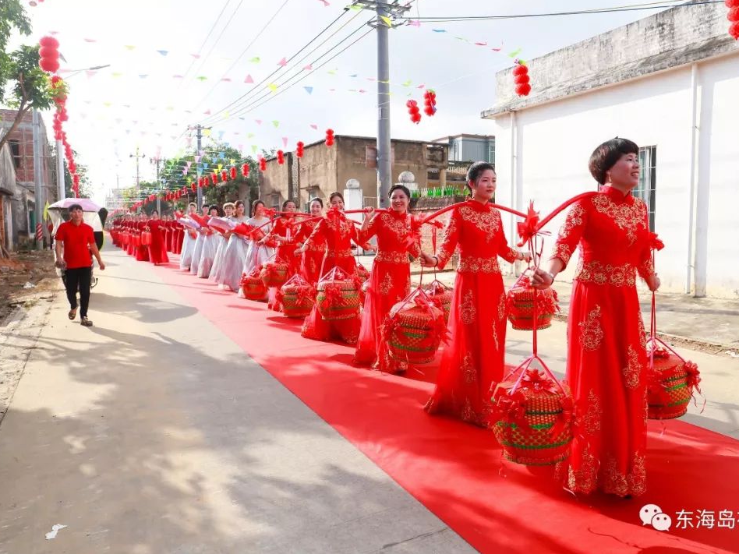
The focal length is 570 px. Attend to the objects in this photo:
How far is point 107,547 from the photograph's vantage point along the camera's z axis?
2511mm

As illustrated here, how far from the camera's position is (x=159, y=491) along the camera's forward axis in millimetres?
3006

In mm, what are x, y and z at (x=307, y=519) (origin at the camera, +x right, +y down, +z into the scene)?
(-289, 1136, 2693)

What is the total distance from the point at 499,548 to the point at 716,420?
7.66 ft

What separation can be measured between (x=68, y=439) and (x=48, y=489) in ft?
2.35

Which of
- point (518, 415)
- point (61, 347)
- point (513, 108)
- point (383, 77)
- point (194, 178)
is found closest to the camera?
point (518, 415)

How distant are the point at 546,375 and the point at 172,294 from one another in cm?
956

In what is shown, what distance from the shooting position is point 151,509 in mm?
2828

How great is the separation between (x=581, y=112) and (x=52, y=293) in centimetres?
1077

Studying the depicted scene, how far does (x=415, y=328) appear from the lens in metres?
3.84

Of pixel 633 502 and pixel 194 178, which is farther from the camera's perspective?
pixel 194 178

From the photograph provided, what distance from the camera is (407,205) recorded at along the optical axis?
16.5 feet

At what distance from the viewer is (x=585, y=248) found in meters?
2.80

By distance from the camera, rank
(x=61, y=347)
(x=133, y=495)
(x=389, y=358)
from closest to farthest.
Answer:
1. (x=133, y=495)
2. (x=389, y=358)
3. (x=61, y=347)

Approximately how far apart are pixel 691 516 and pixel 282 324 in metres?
5.71

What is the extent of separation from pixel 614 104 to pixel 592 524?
30.6ft

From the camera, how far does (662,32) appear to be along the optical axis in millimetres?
9415

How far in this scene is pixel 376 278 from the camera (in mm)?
5207

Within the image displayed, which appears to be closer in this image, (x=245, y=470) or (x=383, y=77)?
(x=245, y=470)

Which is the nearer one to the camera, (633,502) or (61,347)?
(633,502)

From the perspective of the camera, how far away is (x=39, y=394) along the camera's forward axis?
15.4 ft

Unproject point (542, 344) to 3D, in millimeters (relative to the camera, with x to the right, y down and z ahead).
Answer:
(1984, 766, 6488)

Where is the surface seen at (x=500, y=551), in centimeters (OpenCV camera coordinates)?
(55, 115, 238)
